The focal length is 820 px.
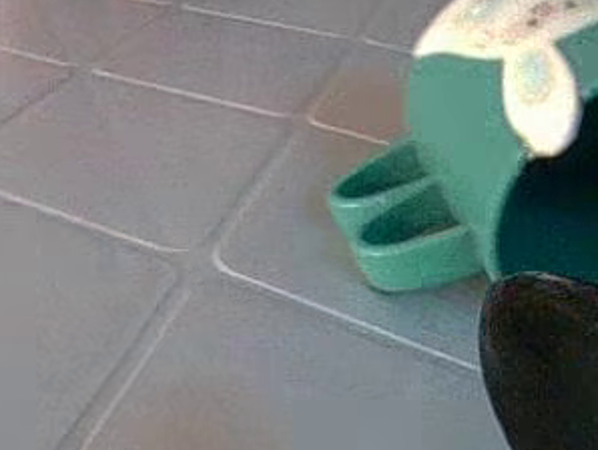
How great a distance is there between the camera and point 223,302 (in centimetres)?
22.6

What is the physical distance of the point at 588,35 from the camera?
0.209m

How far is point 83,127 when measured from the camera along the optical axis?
0.312 m

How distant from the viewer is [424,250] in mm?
221

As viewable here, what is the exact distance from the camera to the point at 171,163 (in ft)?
0.956

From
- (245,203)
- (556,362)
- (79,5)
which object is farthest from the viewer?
(79,5)

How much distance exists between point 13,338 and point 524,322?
0.483ft

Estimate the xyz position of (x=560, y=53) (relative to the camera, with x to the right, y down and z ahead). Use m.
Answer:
(0.062, -0.041, 0.209)

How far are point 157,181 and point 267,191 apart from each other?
0.038m

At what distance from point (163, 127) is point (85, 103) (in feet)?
0.130

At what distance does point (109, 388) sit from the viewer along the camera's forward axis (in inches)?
7.61

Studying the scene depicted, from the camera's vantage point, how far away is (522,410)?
98mm

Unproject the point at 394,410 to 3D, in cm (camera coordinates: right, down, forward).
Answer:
(2.2, 4.4, 19.9)

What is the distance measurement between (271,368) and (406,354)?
36mm

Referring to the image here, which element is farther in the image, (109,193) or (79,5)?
(79,5)

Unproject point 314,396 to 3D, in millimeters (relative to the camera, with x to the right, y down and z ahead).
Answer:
(3, 42, 200)

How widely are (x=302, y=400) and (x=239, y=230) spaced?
0.075m

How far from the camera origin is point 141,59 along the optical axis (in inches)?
14.77

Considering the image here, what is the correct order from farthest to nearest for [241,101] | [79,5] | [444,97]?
[79,5] > [241,101] > [444,97]

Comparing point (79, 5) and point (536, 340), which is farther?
point (79, 5)

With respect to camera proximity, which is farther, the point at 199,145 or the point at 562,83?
the point at 199,145

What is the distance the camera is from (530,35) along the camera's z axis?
0.221m

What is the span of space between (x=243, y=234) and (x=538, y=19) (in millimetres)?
103
